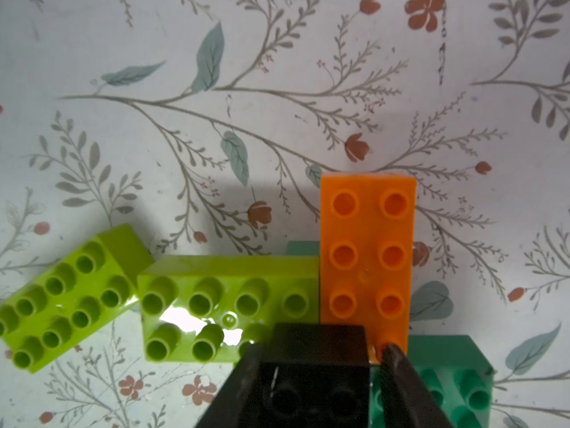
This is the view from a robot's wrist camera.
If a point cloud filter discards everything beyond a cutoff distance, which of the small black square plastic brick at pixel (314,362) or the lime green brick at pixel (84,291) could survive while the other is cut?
the small black square plastic brick
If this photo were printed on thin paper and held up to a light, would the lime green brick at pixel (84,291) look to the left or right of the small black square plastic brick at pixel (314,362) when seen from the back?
right
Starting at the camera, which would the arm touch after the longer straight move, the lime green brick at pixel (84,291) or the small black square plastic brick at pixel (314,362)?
the lime green brick
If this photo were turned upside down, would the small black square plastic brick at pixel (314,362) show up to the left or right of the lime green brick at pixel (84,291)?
left
